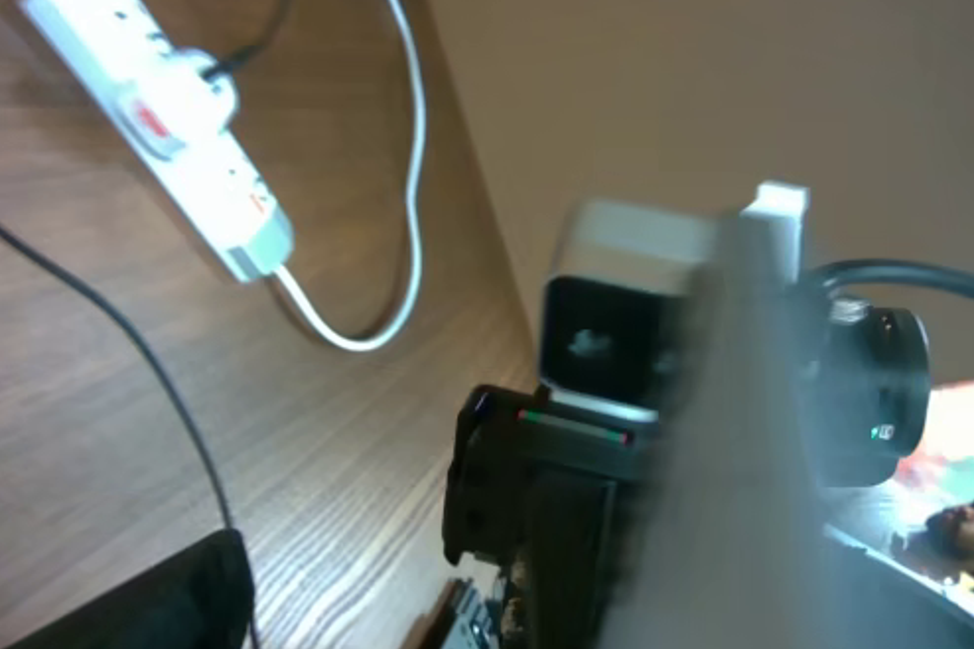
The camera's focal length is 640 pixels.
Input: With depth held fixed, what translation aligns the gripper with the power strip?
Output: 25.4 centimeters to the left, 7.8 centimeters up
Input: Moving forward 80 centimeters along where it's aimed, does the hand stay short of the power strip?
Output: No
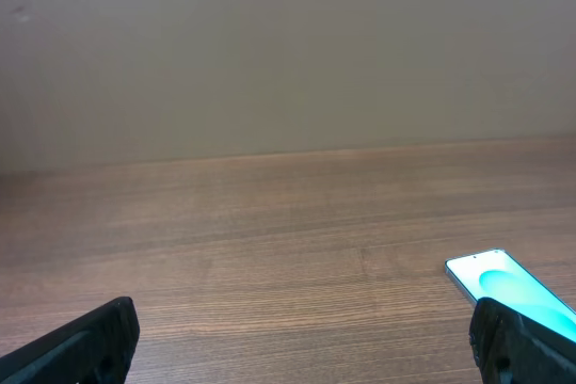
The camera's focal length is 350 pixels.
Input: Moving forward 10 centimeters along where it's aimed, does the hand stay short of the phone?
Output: Yes
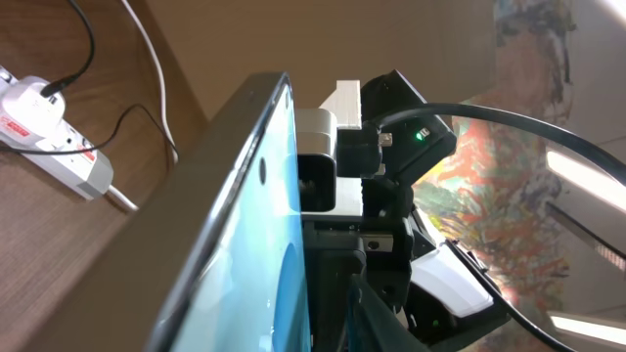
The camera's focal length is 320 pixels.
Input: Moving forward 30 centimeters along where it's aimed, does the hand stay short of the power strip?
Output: No
